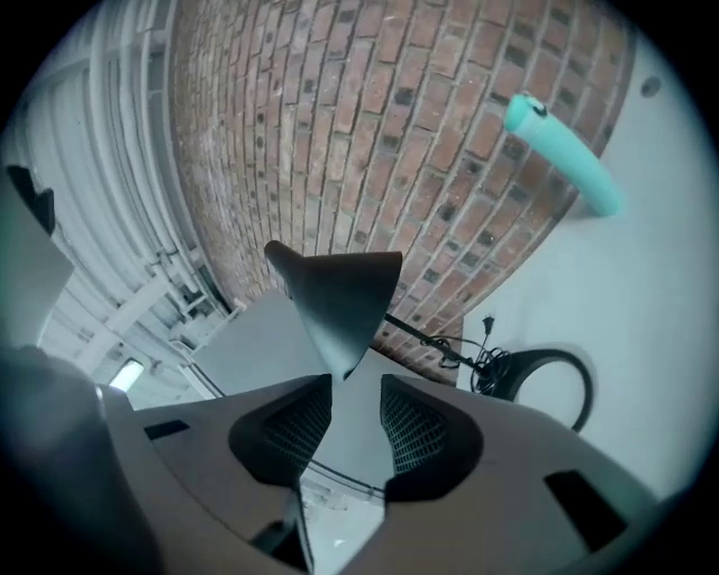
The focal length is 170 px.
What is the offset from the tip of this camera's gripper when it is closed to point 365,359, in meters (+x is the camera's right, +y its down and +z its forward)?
(0.033, 0.223, 0.562)

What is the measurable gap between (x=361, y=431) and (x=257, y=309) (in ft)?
2.087

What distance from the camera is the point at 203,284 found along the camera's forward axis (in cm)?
123.7

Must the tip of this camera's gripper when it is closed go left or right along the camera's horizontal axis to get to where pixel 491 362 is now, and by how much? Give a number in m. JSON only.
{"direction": "right", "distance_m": 0.259}

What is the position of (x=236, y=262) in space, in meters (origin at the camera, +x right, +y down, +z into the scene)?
(-0.773, -0.189, 0.932)

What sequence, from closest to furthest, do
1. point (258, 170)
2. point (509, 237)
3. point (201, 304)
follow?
point (509, 237), point (258, 170), point (201, 304)

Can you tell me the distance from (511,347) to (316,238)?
1.983 ft

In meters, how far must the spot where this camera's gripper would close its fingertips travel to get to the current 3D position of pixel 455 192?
0.389

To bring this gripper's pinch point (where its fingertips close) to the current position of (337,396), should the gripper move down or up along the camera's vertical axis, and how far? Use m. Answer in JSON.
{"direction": "down", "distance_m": 0.324}

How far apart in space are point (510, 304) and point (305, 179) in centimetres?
62.1

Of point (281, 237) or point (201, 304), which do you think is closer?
point (281, 237)

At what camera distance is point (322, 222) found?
1.641 feet

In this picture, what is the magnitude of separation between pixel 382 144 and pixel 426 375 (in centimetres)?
94.3

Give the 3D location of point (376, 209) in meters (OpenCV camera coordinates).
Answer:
(0.044, -0.210, 0.405)

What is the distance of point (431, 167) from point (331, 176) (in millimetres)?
247

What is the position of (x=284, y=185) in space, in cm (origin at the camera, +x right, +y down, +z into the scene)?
(-23.6, -33.7, 46.4)

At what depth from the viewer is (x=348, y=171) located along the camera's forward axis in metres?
0.367

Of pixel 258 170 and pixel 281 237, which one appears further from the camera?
pixel 281 237

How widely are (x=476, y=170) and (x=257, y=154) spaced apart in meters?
0.620

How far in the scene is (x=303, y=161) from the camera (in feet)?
1.275

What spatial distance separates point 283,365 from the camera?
57.1 cm

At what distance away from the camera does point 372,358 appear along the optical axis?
67.9 centimetres

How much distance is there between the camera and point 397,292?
0.549 metres

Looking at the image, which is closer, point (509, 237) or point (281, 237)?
point (509, 237)

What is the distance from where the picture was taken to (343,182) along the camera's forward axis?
0.393 metres

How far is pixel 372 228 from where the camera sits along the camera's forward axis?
0.445m

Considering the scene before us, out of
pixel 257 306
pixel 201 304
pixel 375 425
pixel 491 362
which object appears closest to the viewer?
pixel 491 362
